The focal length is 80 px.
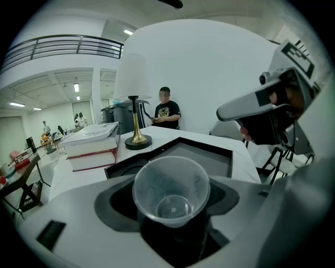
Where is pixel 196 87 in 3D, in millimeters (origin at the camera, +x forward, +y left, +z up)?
(1115, -454, 759)

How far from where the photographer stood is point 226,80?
0.837m

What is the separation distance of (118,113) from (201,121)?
1.396m

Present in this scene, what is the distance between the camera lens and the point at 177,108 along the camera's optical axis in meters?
1.277

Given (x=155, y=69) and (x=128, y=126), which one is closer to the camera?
(x=128, y=126)

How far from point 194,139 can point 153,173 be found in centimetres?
36.8

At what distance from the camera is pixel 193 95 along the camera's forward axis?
3.878 feet

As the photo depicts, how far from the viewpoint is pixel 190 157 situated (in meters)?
0.249

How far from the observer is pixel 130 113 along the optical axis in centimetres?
118.3

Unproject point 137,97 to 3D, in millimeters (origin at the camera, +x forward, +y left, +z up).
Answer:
(281, 118, 144)

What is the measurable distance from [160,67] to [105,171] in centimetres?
187.9

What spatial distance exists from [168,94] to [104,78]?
333.8cm

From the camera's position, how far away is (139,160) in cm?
20.8

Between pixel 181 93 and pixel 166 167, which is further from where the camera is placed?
pixel 181 93

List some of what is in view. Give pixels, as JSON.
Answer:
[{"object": "empty cup", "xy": [171, 189]}]

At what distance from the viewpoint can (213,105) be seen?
106.2 centimetres

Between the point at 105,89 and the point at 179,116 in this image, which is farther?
the point at 105,89

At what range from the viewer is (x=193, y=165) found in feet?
0.279
